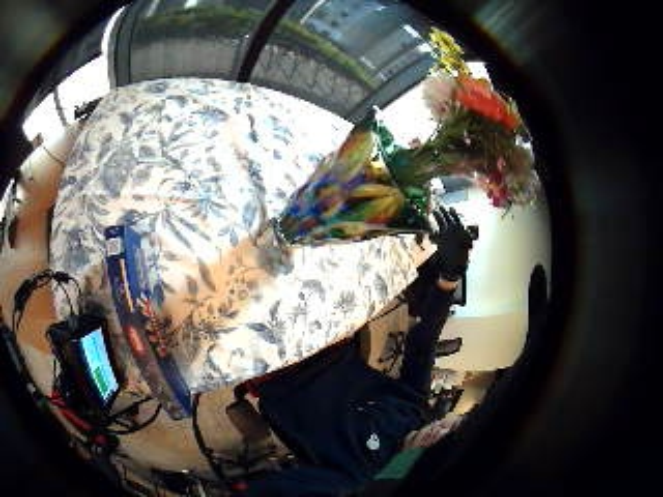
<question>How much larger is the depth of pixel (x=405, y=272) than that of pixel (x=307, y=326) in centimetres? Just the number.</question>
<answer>29.9</answer>
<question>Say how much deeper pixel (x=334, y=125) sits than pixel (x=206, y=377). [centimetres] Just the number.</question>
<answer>27.8</answer>
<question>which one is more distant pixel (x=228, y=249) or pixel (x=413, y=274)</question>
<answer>pixel (x=413, y=274)</answer>
